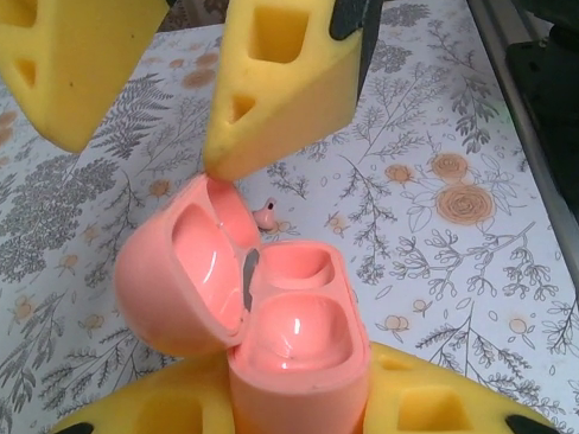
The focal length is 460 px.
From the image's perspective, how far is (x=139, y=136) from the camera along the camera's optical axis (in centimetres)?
46.1

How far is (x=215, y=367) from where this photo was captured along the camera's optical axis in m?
0.08

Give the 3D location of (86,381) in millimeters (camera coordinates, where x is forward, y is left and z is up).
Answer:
(291, 127, -102)

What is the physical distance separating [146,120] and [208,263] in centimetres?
44.4

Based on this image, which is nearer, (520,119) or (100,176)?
(520,119)

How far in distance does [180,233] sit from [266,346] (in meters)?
0.02

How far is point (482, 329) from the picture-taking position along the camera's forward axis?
0.871 ft

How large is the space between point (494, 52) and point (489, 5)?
10.0cm

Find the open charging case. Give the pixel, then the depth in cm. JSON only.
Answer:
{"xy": [292, 342], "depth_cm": 7.3}

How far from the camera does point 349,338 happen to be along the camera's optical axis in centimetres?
6.9

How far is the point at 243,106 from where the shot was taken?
0.09 metres

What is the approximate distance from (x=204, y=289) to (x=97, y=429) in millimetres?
23

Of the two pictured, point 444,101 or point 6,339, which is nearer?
point 6,339

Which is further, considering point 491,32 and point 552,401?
point 491,32

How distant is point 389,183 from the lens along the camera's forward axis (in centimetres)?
35.5

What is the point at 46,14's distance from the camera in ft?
0.30

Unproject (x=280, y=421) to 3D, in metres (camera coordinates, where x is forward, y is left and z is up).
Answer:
(0.062, 0.001, -0.027)

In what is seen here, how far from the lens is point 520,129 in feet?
1.21
